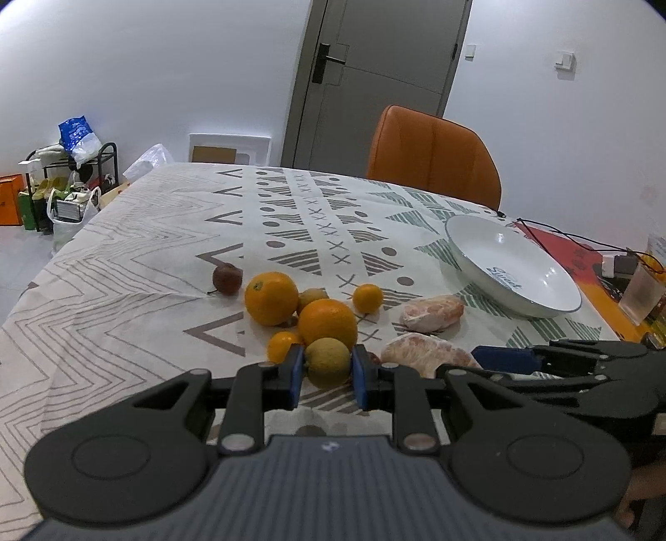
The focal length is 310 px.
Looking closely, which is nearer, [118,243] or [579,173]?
[118,243]

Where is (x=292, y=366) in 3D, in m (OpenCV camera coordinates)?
(-0.014, 0.034, 0.116)

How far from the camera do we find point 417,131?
76.7 cm

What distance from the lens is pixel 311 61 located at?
132.1 cm

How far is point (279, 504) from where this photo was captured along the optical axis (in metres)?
0.042

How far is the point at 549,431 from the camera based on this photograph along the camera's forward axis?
5.3 cm

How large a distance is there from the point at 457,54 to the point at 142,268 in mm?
1938

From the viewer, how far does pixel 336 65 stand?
4.441 feet

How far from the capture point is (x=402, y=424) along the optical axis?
6.7 cm

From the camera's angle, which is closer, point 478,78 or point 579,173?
point 579,173

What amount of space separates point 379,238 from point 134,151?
1.706m

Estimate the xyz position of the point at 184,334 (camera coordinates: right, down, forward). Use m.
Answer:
(-0.099, 0.038, 0.192)

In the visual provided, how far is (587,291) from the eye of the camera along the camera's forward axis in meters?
0.421

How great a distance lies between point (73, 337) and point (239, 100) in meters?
1.599

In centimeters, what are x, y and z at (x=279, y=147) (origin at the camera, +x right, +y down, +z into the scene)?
(-27.5, -71.6, 158.2)

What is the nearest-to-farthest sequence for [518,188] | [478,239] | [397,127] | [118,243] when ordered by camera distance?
1. [118,243]
2. [478,239]
3. [397,127]
4. [518,188]

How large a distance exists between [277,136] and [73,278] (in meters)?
1.552

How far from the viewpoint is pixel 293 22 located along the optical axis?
1175 mm

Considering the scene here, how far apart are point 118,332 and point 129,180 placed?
152.4 centimetres

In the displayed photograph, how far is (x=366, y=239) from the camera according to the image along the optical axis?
0.338 metres

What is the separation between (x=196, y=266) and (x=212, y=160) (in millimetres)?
1497

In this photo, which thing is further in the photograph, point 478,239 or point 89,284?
point 478,239

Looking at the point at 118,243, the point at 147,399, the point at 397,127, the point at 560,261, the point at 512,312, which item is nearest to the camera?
the point at 147,399
